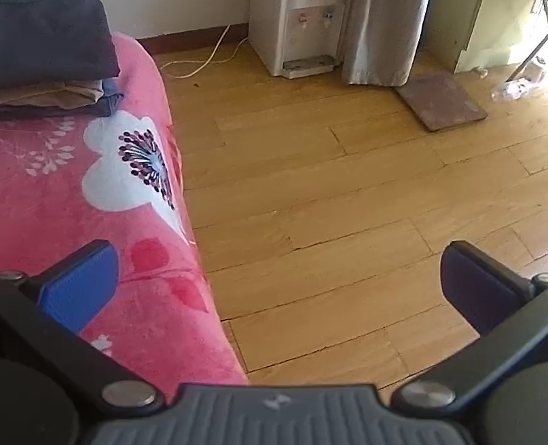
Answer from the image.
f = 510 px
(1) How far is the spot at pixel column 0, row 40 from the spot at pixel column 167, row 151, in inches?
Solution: About 12.0 in.
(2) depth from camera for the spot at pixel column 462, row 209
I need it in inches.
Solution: About 48.1 in.
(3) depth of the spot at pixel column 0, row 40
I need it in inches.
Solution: About 24.8 in.
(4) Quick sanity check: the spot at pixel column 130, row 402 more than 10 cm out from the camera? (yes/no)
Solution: No.
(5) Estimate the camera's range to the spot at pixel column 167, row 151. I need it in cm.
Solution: About 74.4 cm.
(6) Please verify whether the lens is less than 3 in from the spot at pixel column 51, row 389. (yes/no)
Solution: Yes.
